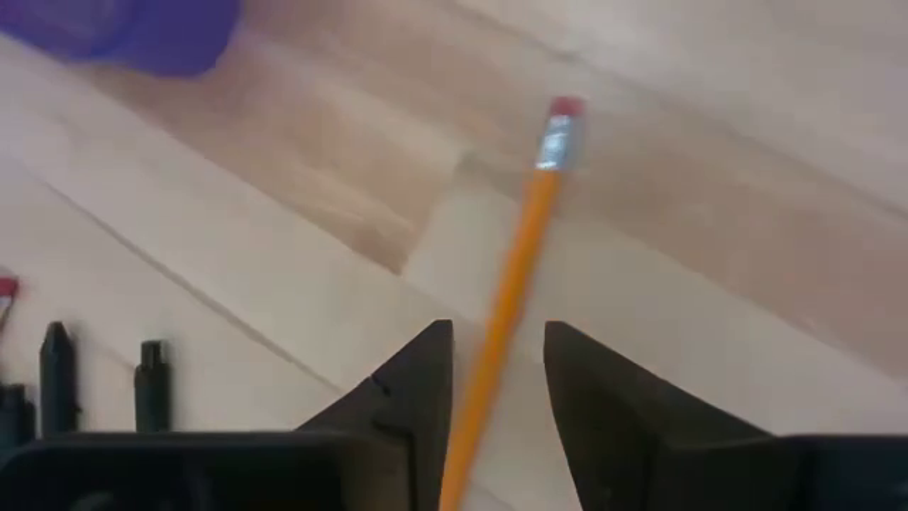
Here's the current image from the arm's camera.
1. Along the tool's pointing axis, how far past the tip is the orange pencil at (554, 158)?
35 millimetres in the pointing direction.
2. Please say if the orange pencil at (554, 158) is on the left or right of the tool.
Right for the orange pencil at (554, 158).
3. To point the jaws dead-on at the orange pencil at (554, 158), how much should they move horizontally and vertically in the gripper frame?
Move 17 millimetres to the right and 36 millimetres up.
